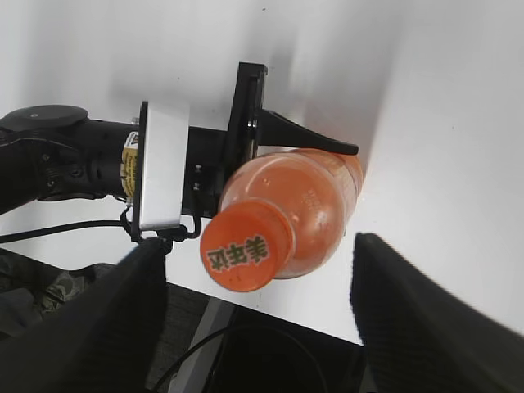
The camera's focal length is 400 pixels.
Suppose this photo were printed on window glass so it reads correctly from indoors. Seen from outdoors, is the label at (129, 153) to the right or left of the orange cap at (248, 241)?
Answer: Right.
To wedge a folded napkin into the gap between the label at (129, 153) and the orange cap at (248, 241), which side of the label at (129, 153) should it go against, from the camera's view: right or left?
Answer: Right.
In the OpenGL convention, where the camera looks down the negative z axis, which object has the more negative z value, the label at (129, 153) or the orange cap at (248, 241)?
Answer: The label.
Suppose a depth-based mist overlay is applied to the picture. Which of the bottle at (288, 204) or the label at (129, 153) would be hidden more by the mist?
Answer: The label.
